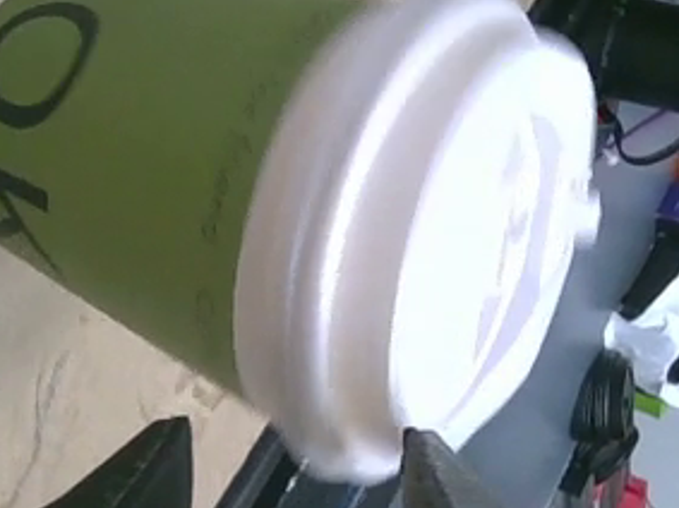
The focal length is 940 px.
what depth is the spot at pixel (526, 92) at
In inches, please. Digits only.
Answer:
6.1
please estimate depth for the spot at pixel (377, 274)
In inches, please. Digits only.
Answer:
5.4
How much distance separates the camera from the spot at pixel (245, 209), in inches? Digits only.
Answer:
5.6
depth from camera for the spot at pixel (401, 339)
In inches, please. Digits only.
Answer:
5.6
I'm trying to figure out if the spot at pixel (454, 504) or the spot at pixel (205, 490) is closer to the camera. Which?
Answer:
spot at pixel (454, 504)
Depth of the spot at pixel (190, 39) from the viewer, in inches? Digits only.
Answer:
6.3
